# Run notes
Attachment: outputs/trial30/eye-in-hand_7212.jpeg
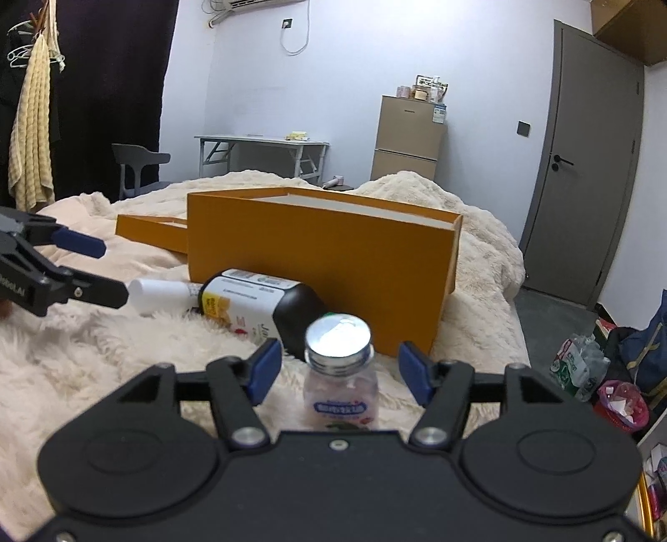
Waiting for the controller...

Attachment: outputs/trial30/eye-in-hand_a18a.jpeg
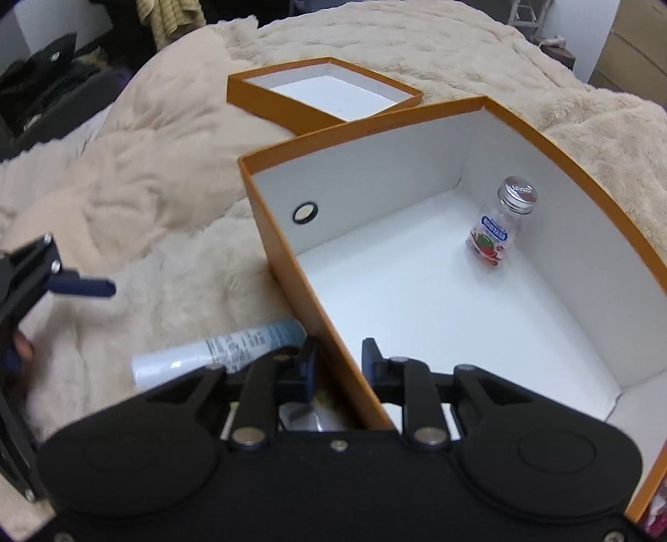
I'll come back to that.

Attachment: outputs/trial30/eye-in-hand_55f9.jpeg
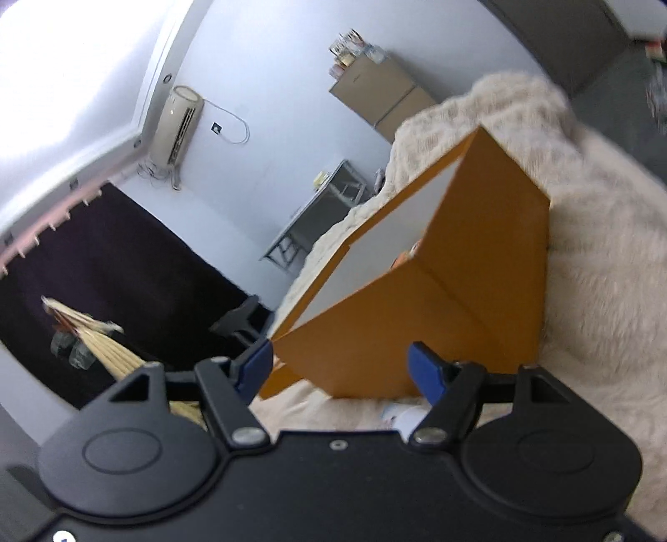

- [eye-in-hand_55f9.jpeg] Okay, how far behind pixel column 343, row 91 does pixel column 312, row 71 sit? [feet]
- Approx. 1.0 feet.
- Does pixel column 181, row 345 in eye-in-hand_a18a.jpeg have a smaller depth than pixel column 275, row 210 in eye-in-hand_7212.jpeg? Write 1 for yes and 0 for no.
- 1
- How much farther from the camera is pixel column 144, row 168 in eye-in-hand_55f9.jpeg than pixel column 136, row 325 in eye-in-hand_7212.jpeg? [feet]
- 7.7 feet.
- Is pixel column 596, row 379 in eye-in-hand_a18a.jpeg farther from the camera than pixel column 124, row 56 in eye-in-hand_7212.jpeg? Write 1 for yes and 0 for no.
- 0
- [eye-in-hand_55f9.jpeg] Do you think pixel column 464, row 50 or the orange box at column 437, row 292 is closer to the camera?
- The orange box at column 437, row 292.
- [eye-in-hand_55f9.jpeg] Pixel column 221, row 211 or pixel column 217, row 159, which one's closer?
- Pixel column 217, row 159.
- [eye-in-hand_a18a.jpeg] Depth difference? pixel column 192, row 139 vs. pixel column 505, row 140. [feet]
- Approx. 0.4 feet.
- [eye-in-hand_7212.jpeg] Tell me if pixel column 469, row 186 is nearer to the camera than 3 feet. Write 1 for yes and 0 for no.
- 0
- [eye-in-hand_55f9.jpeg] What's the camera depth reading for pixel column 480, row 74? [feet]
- Approx. 5.0 feet.
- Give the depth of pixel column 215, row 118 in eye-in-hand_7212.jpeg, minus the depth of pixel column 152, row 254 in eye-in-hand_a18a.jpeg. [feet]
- 7.3 feet.
